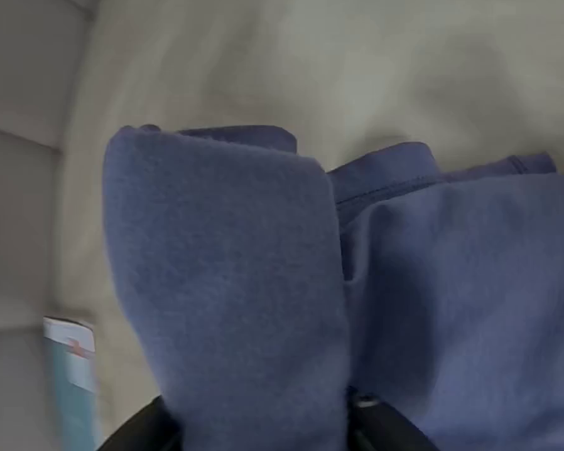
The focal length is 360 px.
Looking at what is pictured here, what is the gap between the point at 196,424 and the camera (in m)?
0.073

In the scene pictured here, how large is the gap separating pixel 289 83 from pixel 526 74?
0.418 ft

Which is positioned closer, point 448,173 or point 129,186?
point 129,186

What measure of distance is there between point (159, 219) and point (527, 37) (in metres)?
0.183

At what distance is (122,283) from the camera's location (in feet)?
0.239

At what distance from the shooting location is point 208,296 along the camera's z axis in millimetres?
76

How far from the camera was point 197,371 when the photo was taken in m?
0.074

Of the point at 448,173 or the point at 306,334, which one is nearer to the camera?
the point at 306,334

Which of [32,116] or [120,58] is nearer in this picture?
[32,116]

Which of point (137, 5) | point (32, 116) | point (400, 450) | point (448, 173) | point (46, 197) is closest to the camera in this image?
point (400, 450)

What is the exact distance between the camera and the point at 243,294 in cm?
7.7

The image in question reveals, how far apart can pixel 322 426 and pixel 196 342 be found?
0.121ft

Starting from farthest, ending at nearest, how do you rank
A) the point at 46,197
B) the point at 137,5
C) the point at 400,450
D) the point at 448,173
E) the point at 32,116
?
1. the point at 137,5
2. the point at 46,197
3. the point at 32,116
4. the point at 448,173
5. the point at 400,450

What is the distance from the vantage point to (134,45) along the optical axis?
11.36 inches

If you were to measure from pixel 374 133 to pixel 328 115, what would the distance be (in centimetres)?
2.8

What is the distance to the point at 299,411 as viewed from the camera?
0.249 feet

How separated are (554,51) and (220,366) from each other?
193mm

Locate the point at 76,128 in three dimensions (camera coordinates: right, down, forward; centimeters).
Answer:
(-19.5, -9.4, 29.6)

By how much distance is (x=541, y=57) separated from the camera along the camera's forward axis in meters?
0.130

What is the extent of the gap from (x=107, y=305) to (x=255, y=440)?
0.229 meters

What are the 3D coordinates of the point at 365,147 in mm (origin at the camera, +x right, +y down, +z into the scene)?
(41, -39, 170)

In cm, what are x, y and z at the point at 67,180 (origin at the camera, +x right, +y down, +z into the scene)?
(-20.1, -4.4, 29.5)

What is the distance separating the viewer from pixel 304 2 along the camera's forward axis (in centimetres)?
19.9
